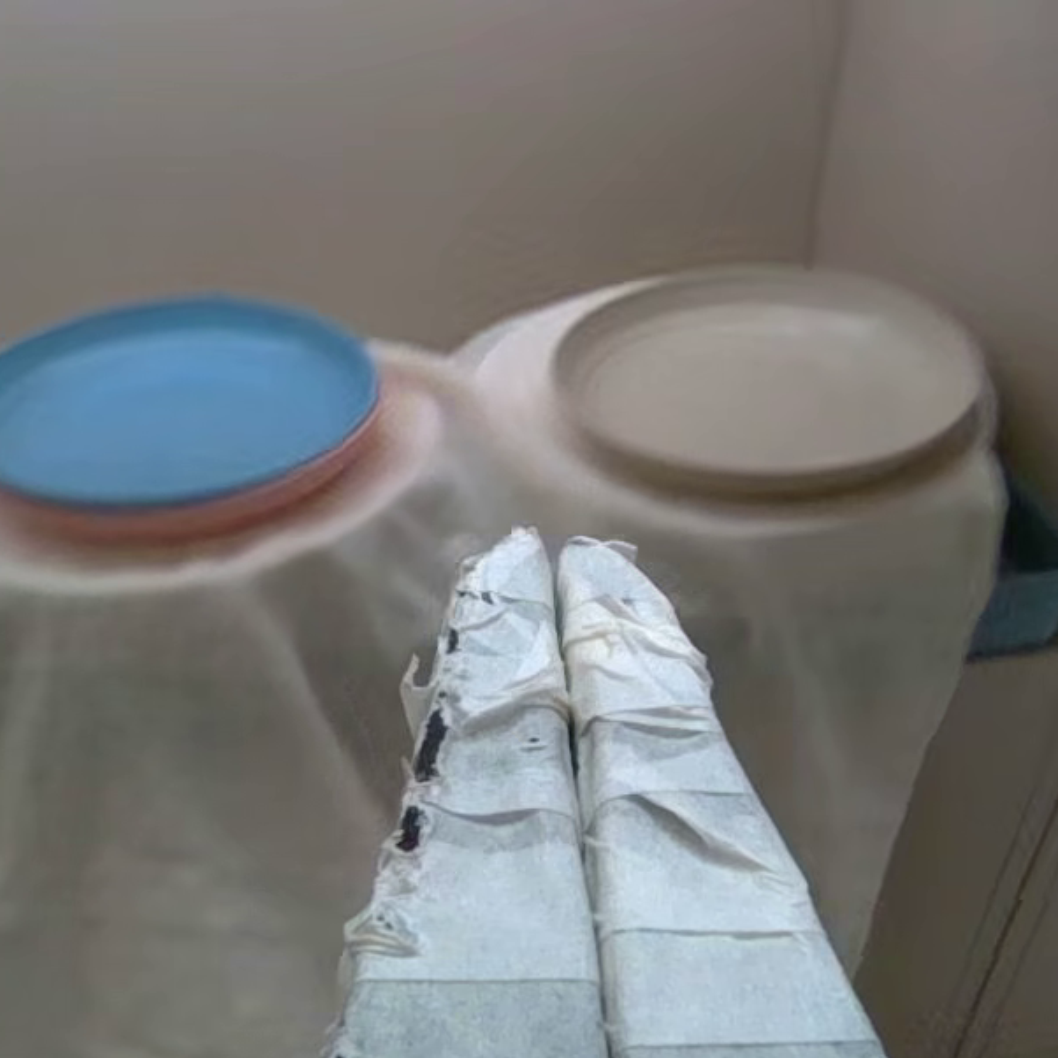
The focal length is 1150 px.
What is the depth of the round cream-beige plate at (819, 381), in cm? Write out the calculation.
Physical span ≈ 19.6 cm
Opposite edges: (557, 381), (985, 381)
Span in the image = 985 − 557 = 428 px
Depth = focal length × physical span / span in the image = 1150 × 19.6 / 428 = 52.7 cm
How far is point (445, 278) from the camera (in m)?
0.722
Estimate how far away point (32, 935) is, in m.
0.432
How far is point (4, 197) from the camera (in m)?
0.654
